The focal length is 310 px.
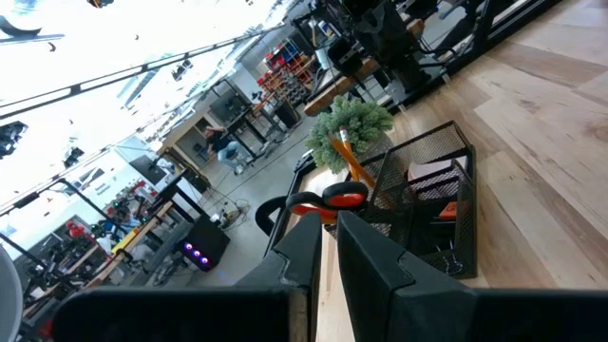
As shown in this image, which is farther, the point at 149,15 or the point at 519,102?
the point at 149,15

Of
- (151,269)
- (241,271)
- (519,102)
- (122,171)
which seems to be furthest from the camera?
(122,171)

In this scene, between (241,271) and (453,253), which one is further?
(241,271)

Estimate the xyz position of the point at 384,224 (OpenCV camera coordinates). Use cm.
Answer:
(8.4, 5.5, 33.2)

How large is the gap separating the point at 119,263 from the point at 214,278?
100.2 centimetres

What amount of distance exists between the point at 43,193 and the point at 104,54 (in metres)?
1.925

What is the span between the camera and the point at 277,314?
34 mm

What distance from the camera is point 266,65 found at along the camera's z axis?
18.359 feet

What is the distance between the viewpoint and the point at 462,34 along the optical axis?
63.8 centimetres

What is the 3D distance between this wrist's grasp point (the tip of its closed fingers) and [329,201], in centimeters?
15.4

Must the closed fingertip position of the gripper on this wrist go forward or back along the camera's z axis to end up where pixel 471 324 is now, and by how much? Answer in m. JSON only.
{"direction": "back", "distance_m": 0.074}

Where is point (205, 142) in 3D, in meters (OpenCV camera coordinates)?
(-1.846, -0.563, 5.648)

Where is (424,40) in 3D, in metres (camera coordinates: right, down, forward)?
(0.260, -0.294, 0.675)

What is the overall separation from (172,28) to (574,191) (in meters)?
5.668

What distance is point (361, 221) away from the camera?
3.70 inches

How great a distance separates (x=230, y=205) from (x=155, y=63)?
2.544 m

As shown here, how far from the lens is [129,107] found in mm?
4924

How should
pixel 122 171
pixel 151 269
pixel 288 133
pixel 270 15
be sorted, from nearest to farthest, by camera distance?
pixel 151 269
pixel 122 171
pixel 270 15
pixel 288 133

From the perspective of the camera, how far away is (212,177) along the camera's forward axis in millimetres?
5667

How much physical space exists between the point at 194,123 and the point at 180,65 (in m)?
1.010

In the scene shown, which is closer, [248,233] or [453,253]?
[453,253]

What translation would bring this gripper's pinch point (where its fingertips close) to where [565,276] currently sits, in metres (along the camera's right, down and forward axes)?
(0.186, 0.059, 0.121)

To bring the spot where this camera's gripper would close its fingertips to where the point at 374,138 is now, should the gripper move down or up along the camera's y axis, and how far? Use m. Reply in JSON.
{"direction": "up", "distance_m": 0.077}

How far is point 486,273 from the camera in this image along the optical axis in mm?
273

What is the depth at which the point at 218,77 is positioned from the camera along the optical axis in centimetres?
548.1

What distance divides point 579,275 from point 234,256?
3.568 meters

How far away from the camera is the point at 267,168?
5439 millimetres
